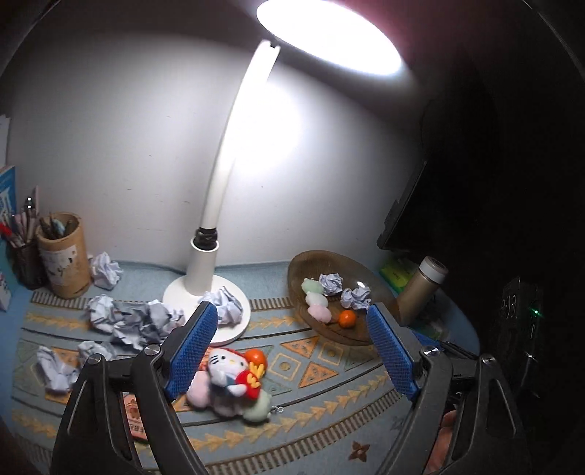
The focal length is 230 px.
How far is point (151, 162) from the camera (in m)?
0.288
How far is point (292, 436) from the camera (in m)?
0.227
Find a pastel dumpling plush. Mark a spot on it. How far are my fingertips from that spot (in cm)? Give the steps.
Where the fingertips would meet: at (289, 302), depth: about 13.1 cm
Pastel dumpling plush: at (324, 312), depth: about 43.2 cm
Forward = object depth - fingertip depth = 43.2 - 13.1 = 30.1 cm
Right of the fingertips: about 6.8 cm
Down from the fingertips: about 10.3 cm
Total distance = sqrt(forward^2 + right^2 + down^2) = sqrt(30.1^2 + 6.8^2 + 10.3^2) = 32.5 cm
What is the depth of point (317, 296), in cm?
46.6
